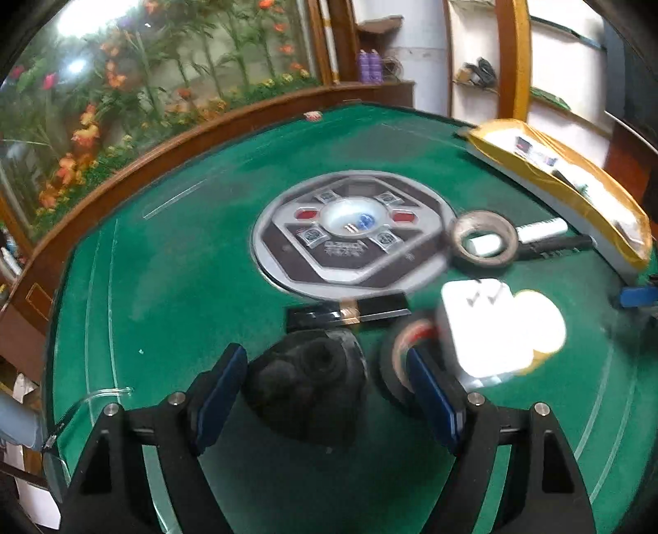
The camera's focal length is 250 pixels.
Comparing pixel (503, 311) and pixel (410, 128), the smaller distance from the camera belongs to pixel (503, 311).
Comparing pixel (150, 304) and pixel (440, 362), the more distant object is pixel (150, 304).
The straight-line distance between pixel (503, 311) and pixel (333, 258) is 12.6cm.
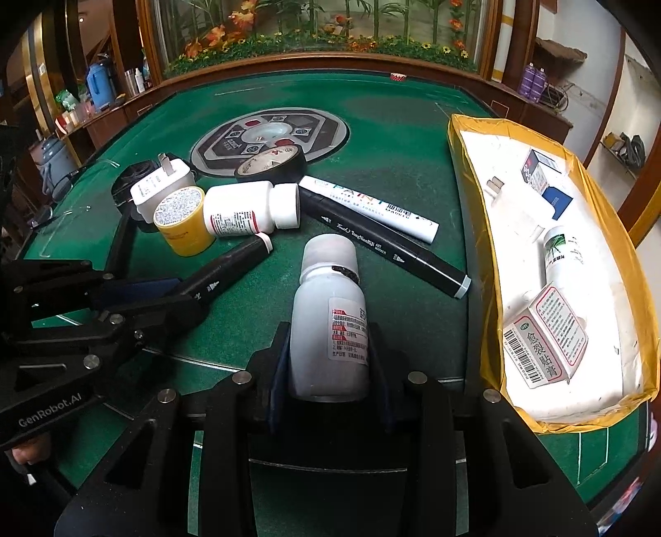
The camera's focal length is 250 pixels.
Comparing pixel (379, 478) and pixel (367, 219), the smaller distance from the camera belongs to pixel (379, 478).
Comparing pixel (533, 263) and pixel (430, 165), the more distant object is pixel (430, 165).
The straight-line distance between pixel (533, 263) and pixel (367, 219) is 13.9cm.
